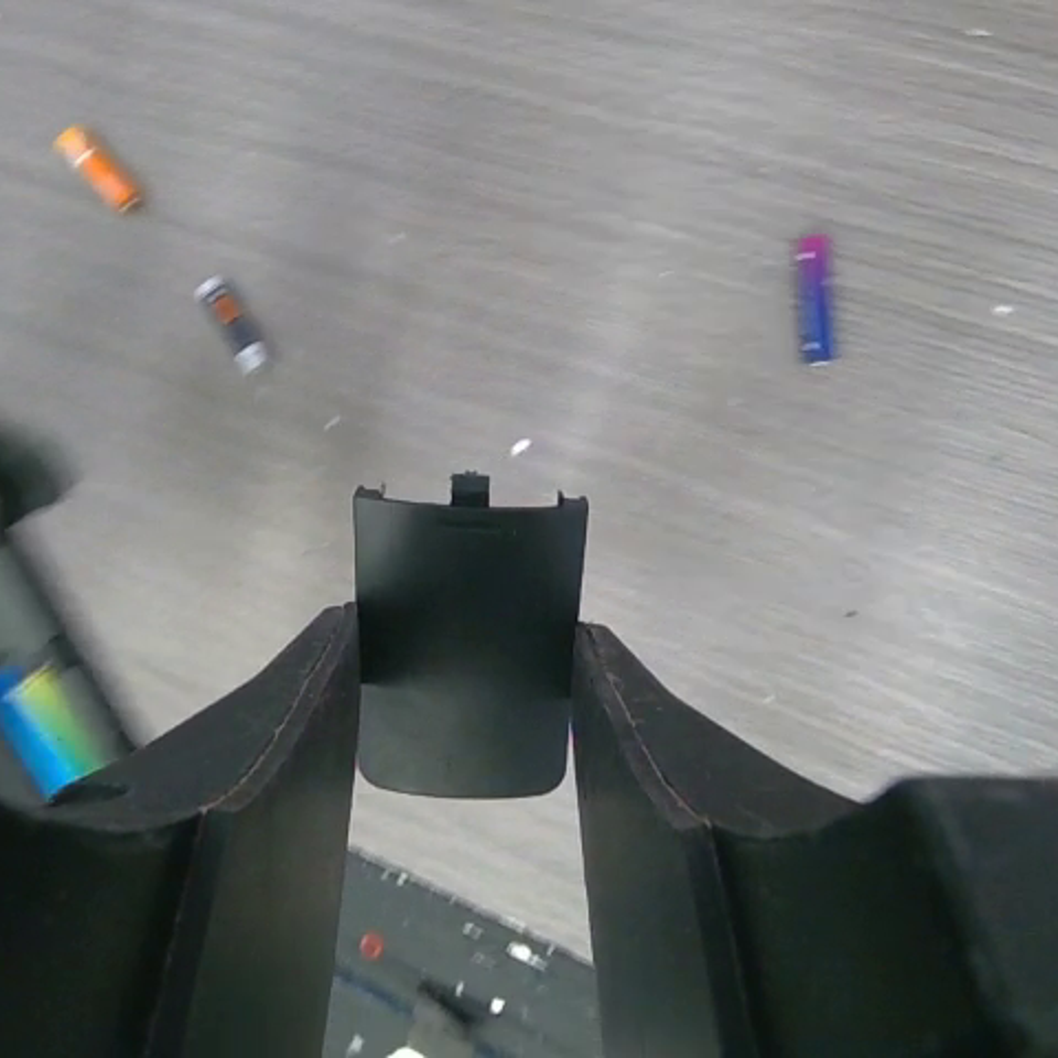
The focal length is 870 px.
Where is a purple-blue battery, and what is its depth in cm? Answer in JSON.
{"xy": [816, 247], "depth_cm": 29.2}
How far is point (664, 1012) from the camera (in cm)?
7.4
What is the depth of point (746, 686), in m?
0.32
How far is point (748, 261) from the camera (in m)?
0.31
